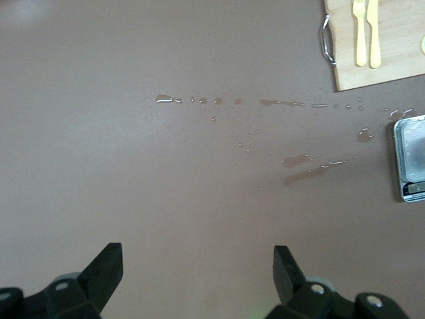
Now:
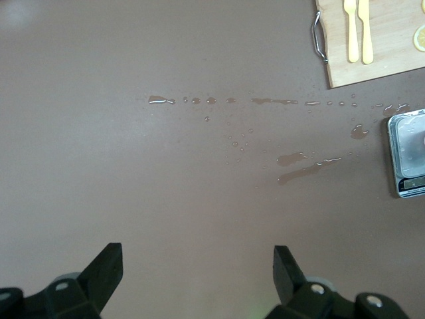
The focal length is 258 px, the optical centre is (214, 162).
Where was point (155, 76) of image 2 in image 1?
[163, 75]
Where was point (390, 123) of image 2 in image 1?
[396, 128]
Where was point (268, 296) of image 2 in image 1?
[269, 297]
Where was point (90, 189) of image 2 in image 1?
[95, 186]
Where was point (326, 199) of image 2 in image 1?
[330, 202]
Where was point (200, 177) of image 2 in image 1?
[205, 176]
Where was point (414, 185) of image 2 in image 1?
[418, 189]
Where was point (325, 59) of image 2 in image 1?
[333, 62]
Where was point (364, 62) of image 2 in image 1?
[372, 66]
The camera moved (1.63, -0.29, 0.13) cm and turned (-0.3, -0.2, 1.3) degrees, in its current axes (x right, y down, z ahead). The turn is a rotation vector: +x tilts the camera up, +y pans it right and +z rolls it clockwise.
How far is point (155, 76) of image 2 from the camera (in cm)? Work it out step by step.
Same point in image 1: (163, 75)
Lens distortion: small
With the camera's turn undone = (163, 75) rotated by (0.3, 0.2, -1.3) degrees = (162, 75)
Disparity in x = 162 - 155 = 7 px, too small to triangulate
Depth by eye ≈ 61.2 cm
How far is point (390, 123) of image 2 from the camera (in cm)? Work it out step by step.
Same point in image 1: (396, 128)
Lens distortion: small
With the camera's turn undone = (396, 128) rotated by (0.3, 0.2, -1.3) degrees = (397, 122)
Disparity in x = 397 - 390 = 7 px, too small to triangulate
Depth by eye ≈ 59.7 cm
